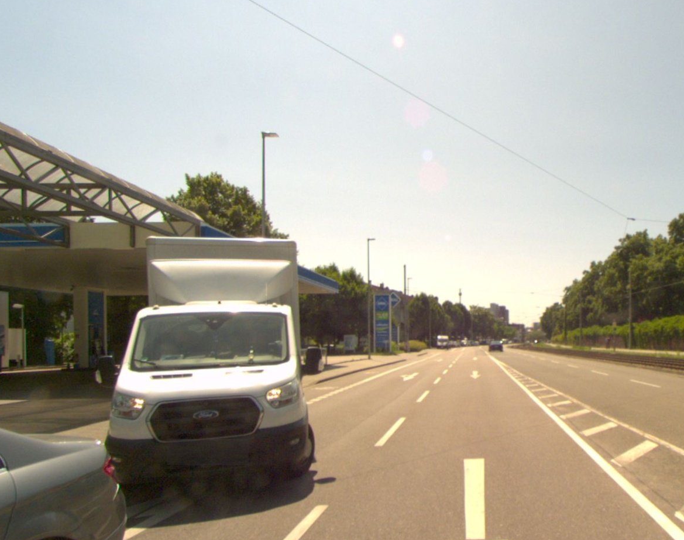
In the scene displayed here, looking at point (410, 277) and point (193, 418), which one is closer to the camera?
point (193, 418)

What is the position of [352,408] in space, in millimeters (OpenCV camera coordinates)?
(344, 3660, 14166)

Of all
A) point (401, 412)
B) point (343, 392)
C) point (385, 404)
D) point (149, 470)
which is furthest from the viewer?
point (343, 392)

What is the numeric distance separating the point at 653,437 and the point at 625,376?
14314 mm

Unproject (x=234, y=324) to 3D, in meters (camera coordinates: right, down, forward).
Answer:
(-1.23, 0.71, 7.11)

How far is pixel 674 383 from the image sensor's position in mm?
16163

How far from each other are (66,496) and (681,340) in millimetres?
55224

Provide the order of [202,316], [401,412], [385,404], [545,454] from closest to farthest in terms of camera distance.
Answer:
[545,454]
[202,316]
[401,412]
[385,404]

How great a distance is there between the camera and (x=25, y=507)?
9.63ft

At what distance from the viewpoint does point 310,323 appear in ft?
219

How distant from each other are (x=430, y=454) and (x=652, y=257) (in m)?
64.6

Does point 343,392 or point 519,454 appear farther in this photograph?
point 343,392

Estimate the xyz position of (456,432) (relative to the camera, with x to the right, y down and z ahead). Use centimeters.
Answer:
(206, 293, 921)

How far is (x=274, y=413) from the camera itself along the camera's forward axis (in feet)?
19.9

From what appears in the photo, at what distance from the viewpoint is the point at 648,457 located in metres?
6.13

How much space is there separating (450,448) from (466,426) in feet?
6.61

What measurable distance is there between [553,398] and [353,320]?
54199 mm

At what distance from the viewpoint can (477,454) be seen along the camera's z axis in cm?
725

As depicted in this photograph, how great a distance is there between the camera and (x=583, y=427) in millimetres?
8614

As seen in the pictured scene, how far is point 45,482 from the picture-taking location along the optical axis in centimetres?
311

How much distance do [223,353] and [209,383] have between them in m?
2.64

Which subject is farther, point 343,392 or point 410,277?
point 410,277

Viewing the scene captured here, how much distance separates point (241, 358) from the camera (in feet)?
25.1
